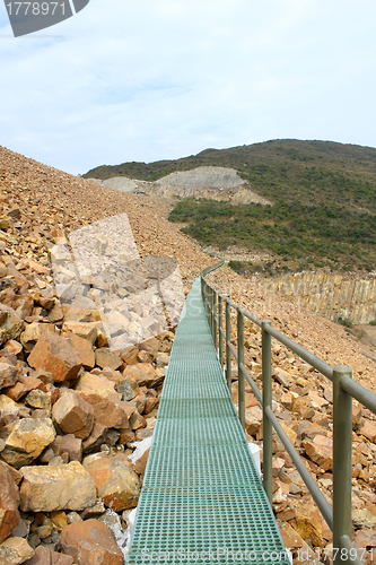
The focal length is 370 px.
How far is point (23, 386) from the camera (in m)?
3.219
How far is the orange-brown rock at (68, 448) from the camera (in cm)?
295.6
